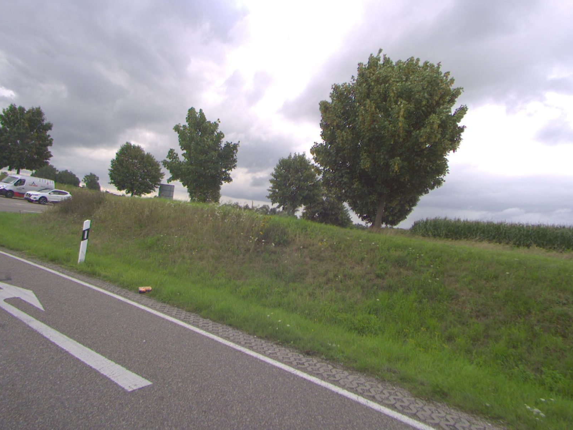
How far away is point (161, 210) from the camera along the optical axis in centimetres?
1316

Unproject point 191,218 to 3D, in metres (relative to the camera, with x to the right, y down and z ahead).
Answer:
(-3.27, 0.11, 12.06)

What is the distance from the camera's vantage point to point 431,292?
21.5ft

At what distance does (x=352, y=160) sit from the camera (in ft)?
58.1

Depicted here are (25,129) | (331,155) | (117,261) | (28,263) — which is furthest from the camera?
(25,129)

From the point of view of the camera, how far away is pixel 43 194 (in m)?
32.8

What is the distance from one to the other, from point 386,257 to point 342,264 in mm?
956

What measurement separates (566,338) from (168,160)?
20.1 m

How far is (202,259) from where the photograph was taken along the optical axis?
9.68 m

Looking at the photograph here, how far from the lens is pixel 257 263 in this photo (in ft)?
29.1

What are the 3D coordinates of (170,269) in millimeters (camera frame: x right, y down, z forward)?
(-2984, 1352, 8958)

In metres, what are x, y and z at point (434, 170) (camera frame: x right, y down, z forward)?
(6.83, -2.00, 16.71)

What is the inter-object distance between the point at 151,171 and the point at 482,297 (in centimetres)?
6116

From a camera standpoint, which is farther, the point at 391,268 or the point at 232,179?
the point at 232,179

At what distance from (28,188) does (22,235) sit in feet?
96.4

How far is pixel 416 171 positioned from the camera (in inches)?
712

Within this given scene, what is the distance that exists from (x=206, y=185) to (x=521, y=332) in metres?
18.1

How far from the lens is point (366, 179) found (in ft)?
60.6

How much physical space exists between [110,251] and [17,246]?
7.74 ft

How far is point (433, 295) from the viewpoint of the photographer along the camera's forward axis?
650 centimetres

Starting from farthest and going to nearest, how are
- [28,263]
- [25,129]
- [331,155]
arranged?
[25,129], [331,155], [28,263]

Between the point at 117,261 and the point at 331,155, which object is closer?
the point at 117,261

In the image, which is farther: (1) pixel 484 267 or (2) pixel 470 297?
(1) pixel 484 267
